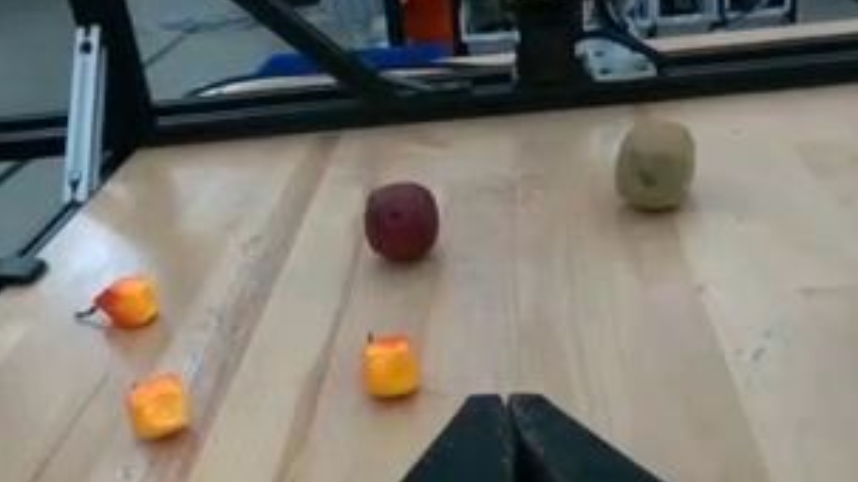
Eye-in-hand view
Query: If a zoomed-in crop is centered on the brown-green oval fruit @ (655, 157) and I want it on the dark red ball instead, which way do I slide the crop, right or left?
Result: left
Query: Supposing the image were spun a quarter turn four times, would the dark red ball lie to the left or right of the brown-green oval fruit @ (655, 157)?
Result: left
